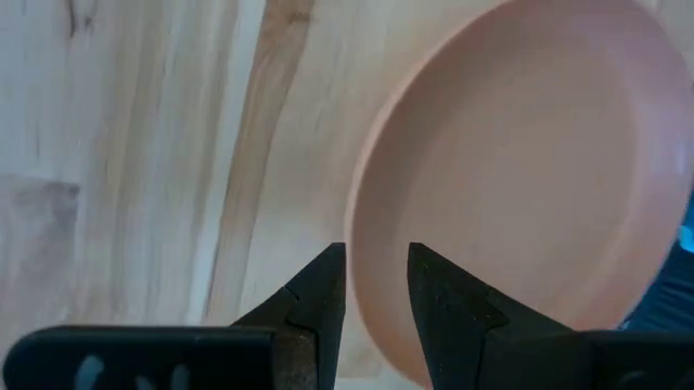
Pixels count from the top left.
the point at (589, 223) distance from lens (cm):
19.6
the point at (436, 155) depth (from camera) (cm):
15.2
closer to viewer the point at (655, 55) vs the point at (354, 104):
point at (354, 104)
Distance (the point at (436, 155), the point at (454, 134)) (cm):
1.2
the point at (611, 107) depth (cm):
17.7
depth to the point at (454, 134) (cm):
15.2
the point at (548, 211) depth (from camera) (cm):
18.4
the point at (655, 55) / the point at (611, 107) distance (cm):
2.7
